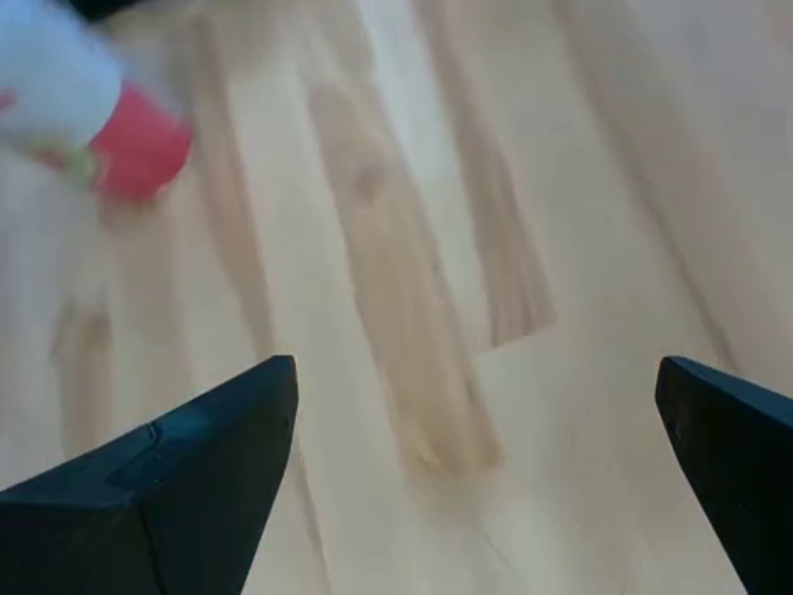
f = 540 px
Lining my fingers up with the can takes a sideways move of 17.4 centimeters to the left.
In the pointing direction, the distance still to close between the jaws and the can is 12.7 centimeters.
Pointing the TCP at the can means moving it in the image up.
